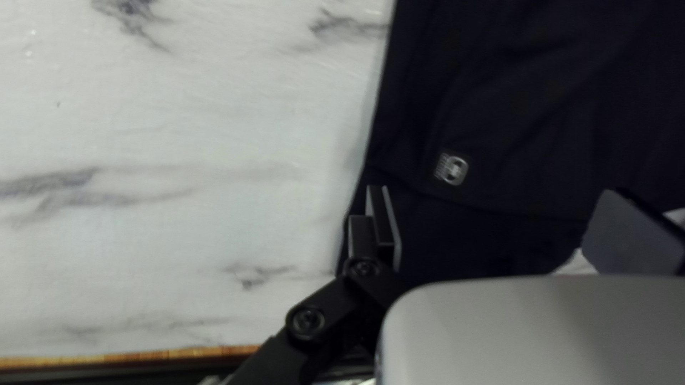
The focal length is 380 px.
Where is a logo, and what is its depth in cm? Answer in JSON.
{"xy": [453, 166], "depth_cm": 22.8}
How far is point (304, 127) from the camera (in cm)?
21.4
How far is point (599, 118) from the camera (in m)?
0.251
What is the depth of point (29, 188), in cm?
19.7
